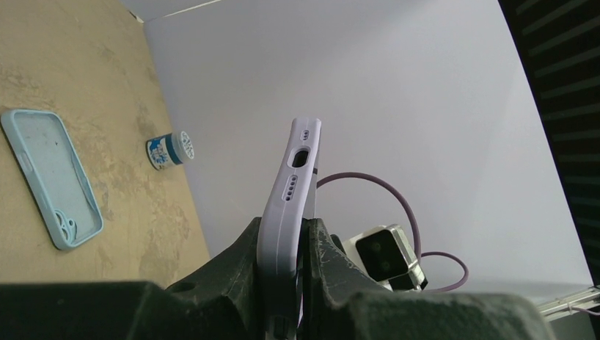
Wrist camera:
1. depth of the point at 140,160
(A) 27.7 centimeters (B) 56.7 centimeters (C) 237.5 centimeters (D) 116.1 centimeters
B
2. depth of the point at 141,270
(A) 29.6 centimeters (B) 46.5 centimeters (C) 114.3 centimeters (D) 72.9 centimeters
B
3. depth of the point at 189,252
(A) 95.7 centimeters (B) 65.7 centimeters
B
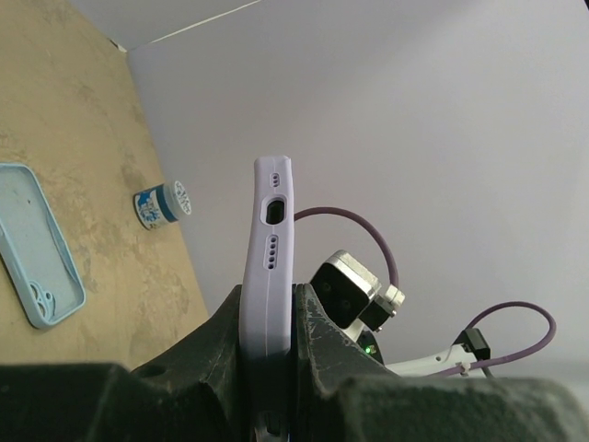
4. depth of the point at 36,39
(A) 71.1 centimeters (B) 143.0 centimeters (C) 50.1 centimeters (D) 100.8 centimeters
C
5. depth of the point at 267,284
(A) 45.7 centimeters (B) 27.2 centimeters (C) 16.2 centimeters (D) 9.6 centimeters
D
6. depth of the point at 456,213
(A) 636.9 centimeters (B) 77.3 centimeters (C) 156.1 centimeters (D) 315.3 centimeters
B
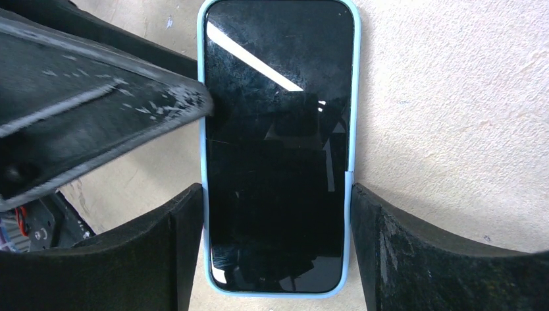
7. depth of the point at 314,143
(A) 13.6 centimeters (B) 54.3 centimeters (C) 34.2 centimeters (D) 21.6 centimeters
A
8. depth of the point at 402,99
(A) 13.2 centimeters (B) 6.3 centimeters
A
9. depth of the point at 517,226
(A) 24.0 centimeters (B) 5.7 centimeters (C) 11.7 centimeters
C
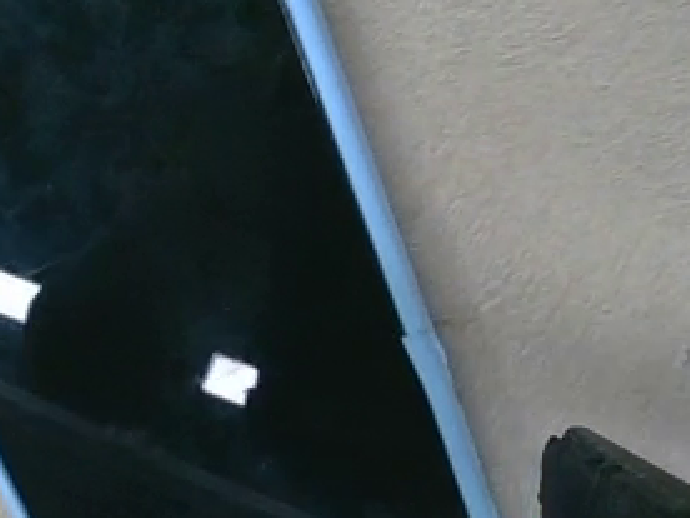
10. depth of the point at 203,511
(A) 35.1 centimeters (B) 17.3 centimeters (C) 71.0 centimeters (D) 143.6 centimeters
B
11. depth of the point at 133,33
(A) 15.6 centimeters (B) 28.1 centimeters (C) 92.0 centimeters (D) 50.9 centimeters
A
12. depth of the point at 251,394
(A) 16.7 centimeters (B) 9.4 centimeters
A
